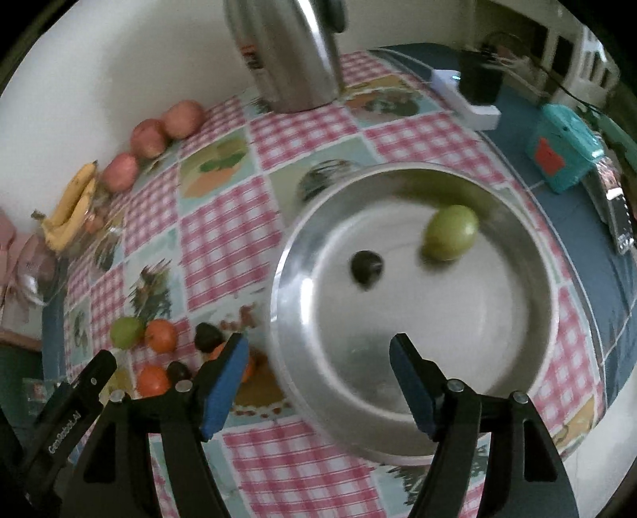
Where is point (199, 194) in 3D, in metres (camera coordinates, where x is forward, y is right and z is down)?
(0.278, -0.153, -0.102)

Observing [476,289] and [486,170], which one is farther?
[486,170]

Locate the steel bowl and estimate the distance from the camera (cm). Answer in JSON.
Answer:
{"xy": [294, 255], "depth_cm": 19.4}

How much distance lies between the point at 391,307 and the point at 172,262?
0.248m

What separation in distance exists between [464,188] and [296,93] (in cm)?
24.3

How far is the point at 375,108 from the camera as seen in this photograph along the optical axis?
10.21 inches

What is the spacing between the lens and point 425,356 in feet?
0.565

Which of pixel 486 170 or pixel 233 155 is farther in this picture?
pixel 233 155

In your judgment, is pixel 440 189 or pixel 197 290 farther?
pixel 197 290

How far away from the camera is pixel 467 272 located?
0.599 feet

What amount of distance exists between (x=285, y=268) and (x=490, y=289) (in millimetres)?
176

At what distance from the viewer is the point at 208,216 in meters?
0.263

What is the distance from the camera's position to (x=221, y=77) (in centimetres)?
31.3

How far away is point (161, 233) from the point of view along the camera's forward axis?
27.8cm

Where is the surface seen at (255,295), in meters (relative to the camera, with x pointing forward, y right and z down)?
(0.221, -0.057, 0.020)

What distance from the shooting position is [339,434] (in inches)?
5.54

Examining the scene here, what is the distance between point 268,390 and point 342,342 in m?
0.078

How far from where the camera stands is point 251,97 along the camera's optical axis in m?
0.336
